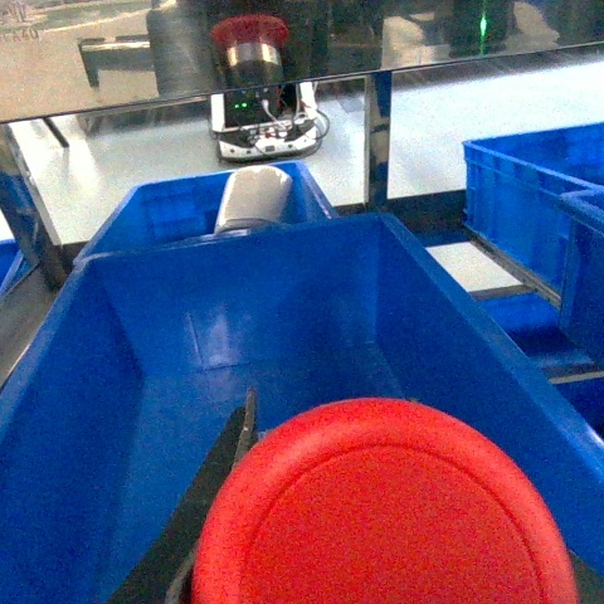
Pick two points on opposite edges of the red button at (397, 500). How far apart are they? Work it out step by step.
Physical size: about 4.1 cm
Edge pixels: (214, 500), (542, 500)
Apparent size = 542 - 214 = 328 px
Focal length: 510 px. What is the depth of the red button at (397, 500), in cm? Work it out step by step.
Depth = focal length * physical size / apparent size = 510 * 4.1 / 328 = 6.4 cm
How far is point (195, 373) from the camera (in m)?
0.640
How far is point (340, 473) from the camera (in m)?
0.061
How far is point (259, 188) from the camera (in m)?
0.879
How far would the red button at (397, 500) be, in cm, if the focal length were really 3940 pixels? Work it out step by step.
Depth = focal length * physical size / apparent size = 3940 * 4.1 / 328 = 49.2 cm
